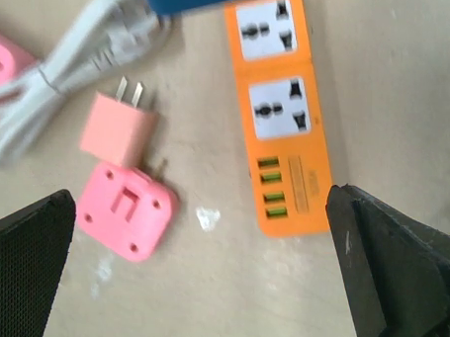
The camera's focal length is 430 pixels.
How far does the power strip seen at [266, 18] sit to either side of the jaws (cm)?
Right 3.0 centimetres
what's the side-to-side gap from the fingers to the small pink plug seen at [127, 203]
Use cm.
Left 6.4 centimetres
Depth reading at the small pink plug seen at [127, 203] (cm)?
Around 29.5 centimetres
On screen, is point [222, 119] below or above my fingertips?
Above
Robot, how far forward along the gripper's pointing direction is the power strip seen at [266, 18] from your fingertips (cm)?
Around 14.2 centimetres
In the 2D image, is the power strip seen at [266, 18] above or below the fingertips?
Above
